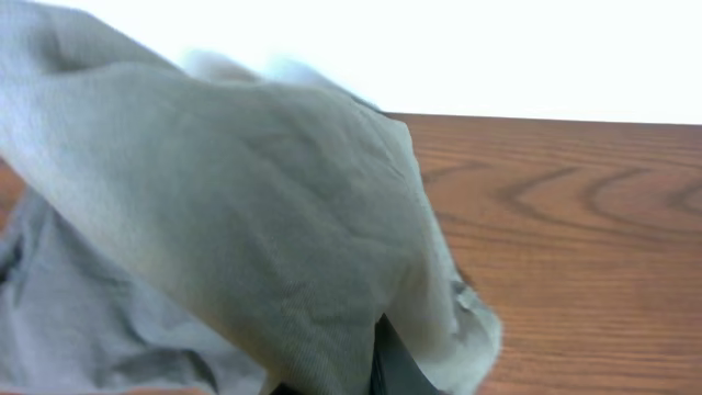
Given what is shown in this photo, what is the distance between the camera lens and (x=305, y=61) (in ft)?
1.02

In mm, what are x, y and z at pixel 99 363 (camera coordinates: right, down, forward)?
(-206, 134, 285)

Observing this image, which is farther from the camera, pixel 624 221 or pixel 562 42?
pixel 624 221

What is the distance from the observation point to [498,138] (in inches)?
16.08

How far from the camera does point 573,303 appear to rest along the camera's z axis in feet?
1.13

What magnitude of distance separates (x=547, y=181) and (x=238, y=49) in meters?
0.34

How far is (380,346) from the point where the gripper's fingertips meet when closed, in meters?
0.03

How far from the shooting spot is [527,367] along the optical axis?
12.61 inches

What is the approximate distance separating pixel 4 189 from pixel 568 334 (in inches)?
22.11

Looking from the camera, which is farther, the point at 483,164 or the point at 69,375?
the point at 483,164

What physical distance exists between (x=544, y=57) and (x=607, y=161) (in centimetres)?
18.2

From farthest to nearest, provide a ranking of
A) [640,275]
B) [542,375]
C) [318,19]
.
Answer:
[640,275], [542,375], [318,19]

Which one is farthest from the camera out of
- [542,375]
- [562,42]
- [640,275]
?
[640,275]

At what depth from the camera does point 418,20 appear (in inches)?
10.67

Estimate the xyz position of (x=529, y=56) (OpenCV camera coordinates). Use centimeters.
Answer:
(15.3, -12.3, 30.7)

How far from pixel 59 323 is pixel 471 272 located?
0.36 m

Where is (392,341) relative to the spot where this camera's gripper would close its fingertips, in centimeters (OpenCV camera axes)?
(0.9, -0.4, -2.2)

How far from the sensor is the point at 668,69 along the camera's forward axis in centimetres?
32.2

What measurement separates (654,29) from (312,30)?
27.1 cm

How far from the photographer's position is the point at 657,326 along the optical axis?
34.4 cm

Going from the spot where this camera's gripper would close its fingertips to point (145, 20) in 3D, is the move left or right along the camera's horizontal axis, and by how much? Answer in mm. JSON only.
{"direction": "left", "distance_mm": 157}

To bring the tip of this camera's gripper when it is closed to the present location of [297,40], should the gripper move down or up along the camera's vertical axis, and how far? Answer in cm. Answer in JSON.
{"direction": "up", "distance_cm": 16.2}

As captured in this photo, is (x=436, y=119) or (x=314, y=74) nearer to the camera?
(x=314, y=74)

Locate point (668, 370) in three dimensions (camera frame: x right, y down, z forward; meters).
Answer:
(0.294, 0.160, 0.329)

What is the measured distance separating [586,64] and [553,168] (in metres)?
0.12

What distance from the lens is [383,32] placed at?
0.28 metres

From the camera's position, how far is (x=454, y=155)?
396mm
